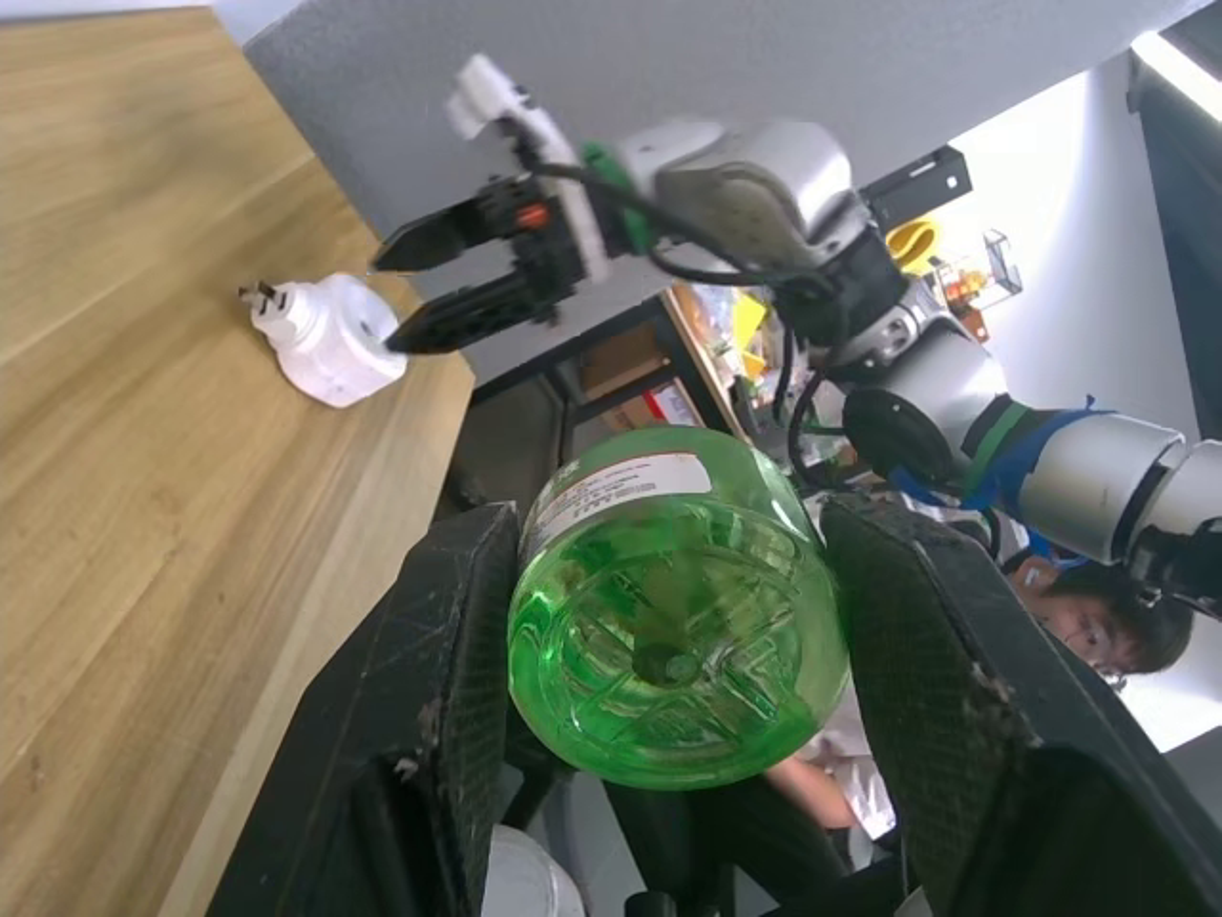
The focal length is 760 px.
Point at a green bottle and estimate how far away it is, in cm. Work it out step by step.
Position in the image: (680, 658)
Opposite edges: (669, 429), (683, 788)
Size in pixels = √((683 − 669)² + (788 − 429)²) = 359 px
Physical size ≈ 4.8 cm
Distance = focal length × physical size / size in pixels = 760 × 4.8 / 359 = 10.2 cm
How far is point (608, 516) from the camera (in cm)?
8.9
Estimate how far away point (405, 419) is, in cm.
47.0
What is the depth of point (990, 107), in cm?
65.9
